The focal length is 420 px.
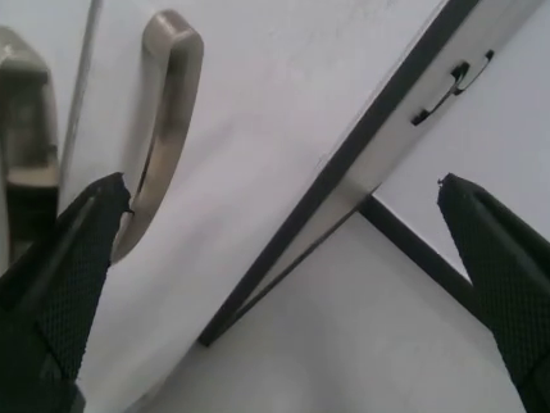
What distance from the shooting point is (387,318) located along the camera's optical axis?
1.026m

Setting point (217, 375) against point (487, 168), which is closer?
point (217, 375)

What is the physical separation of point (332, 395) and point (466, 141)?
675 millimetres

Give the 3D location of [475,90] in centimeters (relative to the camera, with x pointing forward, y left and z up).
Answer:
(99.2, -46.5, 27.1)

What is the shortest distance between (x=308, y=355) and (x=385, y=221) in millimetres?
518

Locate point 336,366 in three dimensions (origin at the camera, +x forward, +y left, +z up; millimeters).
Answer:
(865, -124, -328)

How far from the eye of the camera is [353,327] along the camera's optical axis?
95.2 centimetres

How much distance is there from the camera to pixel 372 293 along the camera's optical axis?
3.470 ft

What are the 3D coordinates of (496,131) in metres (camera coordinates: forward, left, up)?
(1.002, -0.519, 0.177)

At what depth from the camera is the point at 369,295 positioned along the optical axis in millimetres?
1045

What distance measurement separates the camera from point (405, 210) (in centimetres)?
118.4

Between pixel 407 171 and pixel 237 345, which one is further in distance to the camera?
pixel 407 171

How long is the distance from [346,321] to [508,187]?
51.1 centimetres

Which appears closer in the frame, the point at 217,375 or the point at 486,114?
the point at 217,375

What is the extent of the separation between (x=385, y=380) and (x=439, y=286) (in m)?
0.413

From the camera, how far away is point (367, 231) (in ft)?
3.950

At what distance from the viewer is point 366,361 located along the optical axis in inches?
35.90

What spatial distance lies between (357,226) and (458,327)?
377mm

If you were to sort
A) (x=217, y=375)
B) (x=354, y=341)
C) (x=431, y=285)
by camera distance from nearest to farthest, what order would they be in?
(x=217, y=375) < (x=354, y=341) < (x=431, y=285)

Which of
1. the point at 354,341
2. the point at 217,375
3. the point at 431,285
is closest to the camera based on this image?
the point at 217,375

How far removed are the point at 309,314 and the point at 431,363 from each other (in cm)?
34.1

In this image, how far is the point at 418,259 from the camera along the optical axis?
1.211m

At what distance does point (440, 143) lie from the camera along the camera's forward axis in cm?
107.5
